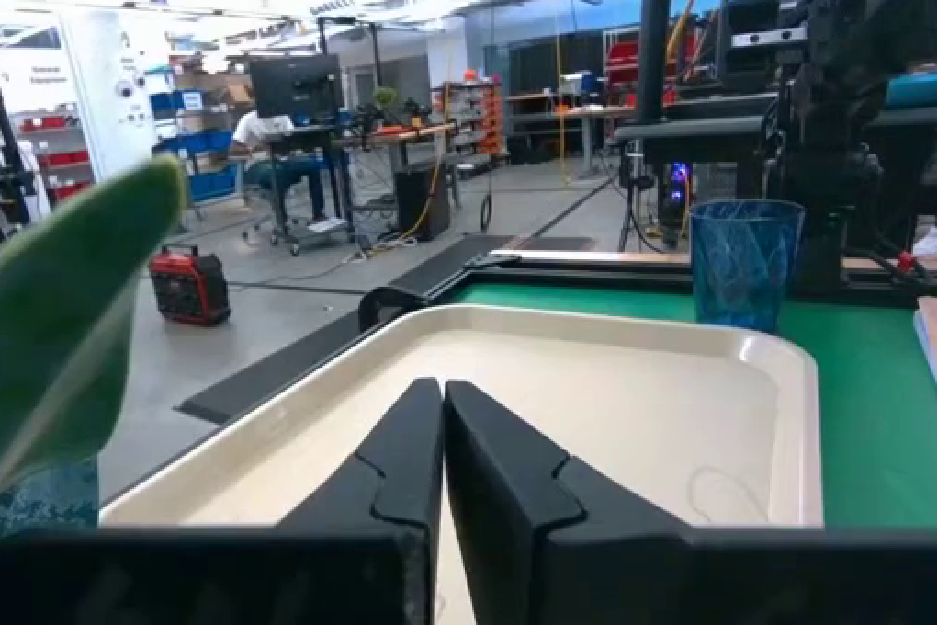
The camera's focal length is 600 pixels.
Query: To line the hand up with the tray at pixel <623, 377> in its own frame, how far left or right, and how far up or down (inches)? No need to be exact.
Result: You'd move 7in right and 7in down.
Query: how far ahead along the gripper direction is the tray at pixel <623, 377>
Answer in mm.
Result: Close to 336mm.
